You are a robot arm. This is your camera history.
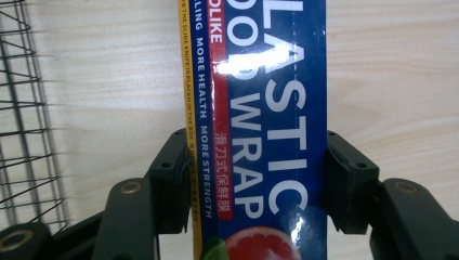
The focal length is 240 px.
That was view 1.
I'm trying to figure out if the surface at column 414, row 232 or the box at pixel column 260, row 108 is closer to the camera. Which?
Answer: The surface at column 414, row 232.
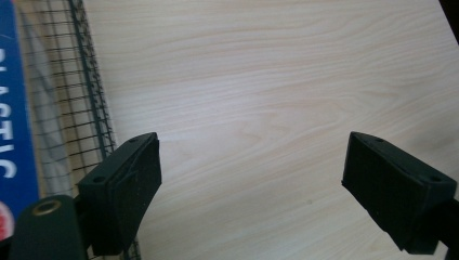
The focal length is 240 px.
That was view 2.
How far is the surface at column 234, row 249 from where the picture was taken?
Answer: 0.234 m.
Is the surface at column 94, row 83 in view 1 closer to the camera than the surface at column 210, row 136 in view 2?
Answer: Yes.
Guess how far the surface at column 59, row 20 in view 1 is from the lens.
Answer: 0.120 m.
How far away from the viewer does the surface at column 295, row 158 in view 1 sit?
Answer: 0.080 m.
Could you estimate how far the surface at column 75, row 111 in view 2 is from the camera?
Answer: 0.220 m.
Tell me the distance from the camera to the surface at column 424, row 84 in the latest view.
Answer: 0.371 m.
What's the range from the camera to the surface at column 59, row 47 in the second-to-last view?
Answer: 0.122 m.
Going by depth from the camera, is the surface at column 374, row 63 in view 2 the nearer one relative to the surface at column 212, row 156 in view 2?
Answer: No.
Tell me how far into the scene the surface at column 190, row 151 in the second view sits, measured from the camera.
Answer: 0.241 m.
